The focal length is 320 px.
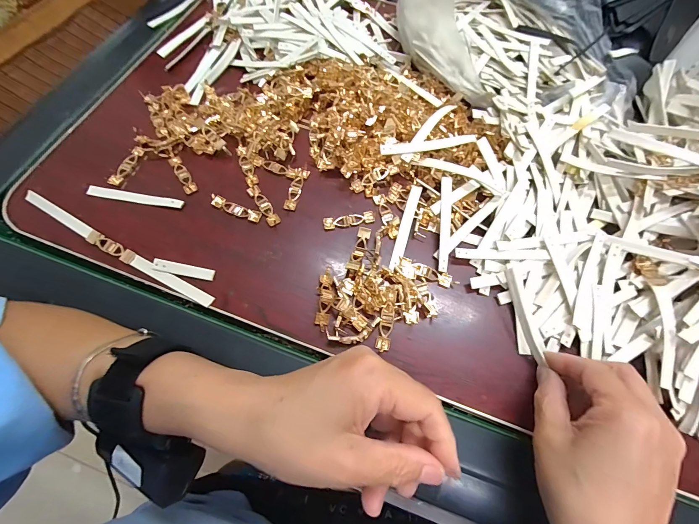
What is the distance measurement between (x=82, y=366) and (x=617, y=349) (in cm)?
39.3

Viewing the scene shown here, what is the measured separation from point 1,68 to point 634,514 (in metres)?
1.148

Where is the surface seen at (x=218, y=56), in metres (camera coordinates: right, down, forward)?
(-0.160, -0.252, 0.395)

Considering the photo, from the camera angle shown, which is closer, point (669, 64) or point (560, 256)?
point (560, 256)

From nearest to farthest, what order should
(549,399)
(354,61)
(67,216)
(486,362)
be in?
(549,399) → (486,362) → (67,216) → (354,61)

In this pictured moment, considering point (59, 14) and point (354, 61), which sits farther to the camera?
point (59, 14)

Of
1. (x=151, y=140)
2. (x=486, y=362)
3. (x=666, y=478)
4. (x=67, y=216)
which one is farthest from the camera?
(x=151, y=140)

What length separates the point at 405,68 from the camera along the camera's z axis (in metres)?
0.400

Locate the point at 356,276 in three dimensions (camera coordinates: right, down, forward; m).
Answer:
(0.006, 0.013, 0.290)

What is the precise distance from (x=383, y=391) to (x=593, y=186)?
0.330 metres

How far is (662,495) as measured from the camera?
6.94 inches

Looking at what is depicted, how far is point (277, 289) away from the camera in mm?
292

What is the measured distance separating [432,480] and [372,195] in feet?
0.801

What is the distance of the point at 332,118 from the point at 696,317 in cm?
36.2

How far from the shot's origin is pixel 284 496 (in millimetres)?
374

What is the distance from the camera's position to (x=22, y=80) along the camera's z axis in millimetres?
697

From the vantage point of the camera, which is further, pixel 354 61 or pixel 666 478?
pixel 354 61

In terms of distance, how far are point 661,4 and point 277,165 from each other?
0.562 m

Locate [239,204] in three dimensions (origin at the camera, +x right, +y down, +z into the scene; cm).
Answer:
(-10.9, -5.7, 32.0)

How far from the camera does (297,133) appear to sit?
359mm

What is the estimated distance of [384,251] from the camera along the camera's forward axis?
12.17 inches

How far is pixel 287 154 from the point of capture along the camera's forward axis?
1.123 ft

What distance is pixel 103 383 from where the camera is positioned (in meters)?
0.189
